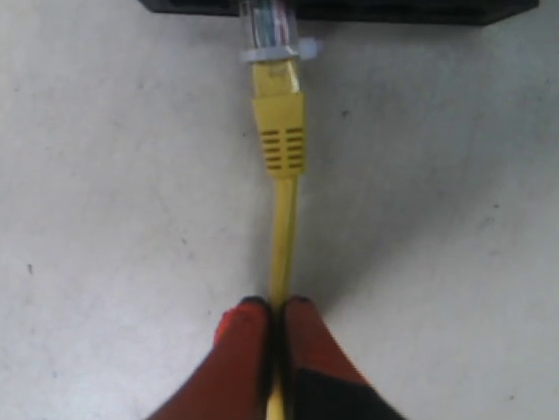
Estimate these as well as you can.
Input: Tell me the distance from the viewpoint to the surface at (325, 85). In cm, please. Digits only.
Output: 12.3
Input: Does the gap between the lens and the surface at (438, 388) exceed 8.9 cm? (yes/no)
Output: Yes
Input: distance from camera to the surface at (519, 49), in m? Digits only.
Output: 0.124
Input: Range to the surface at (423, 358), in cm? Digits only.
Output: 13.7
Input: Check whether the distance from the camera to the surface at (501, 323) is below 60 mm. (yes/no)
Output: No
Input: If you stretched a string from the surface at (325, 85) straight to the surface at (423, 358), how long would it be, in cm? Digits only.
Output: 7.6
